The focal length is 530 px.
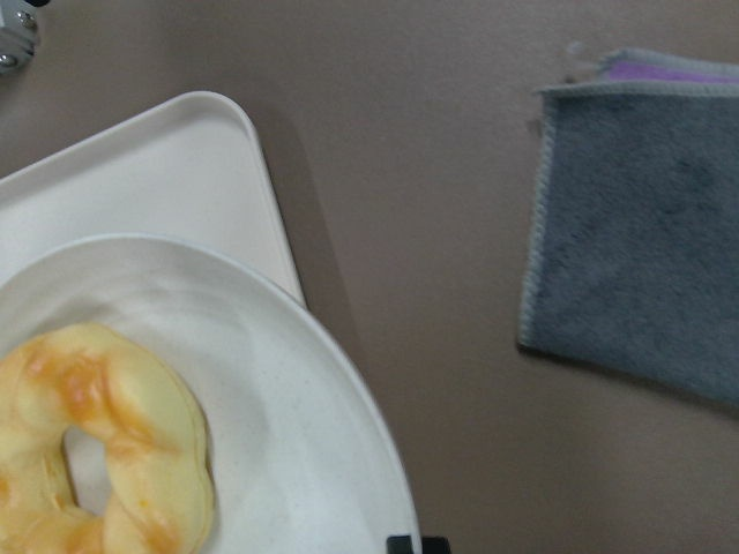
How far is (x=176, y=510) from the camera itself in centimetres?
18.1

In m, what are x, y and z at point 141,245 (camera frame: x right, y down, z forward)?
(-0.078, -0.010, 0.181)

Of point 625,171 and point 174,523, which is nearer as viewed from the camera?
point 174,523

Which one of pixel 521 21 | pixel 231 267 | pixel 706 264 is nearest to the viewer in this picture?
pixel 231 267

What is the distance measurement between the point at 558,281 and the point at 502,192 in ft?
0.15

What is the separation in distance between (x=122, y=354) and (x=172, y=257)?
40 millimetres

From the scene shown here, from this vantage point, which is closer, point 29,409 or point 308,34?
point 29,409

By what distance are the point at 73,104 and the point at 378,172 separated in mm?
188

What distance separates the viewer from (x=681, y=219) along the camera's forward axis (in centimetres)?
21.0

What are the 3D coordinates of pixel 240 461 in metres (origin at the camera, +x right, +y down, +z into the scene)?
(-0.048, 0.068, 0.196)

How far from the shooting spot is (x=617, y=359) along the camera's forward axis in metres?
0.22

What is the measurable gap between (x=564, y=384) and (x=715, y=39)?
6.02 inches

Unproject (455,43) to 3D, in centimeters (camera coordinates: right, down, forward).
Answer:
(3.9, -10.6, 24.5)

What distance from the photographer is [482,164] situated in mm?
238

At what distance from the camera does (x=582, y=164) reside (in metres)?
0.22

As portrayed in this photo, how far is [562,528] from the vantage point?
221 millimetres

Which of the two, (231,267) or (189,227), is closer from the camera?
(231,267)

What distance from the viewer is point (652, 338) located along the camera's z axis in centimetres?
21.1

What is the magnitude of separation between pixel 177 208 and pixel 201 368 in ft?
0.37

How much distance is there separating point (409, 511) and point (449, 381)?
3.38 inches

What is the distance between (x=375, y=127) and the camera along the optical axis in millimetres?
253

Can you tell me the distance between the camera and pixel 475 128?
0.24 m

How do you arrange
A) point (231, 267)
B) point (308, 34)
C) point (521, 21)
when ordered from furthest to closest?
point (308, 34), point (521, 21), point (231, 267)
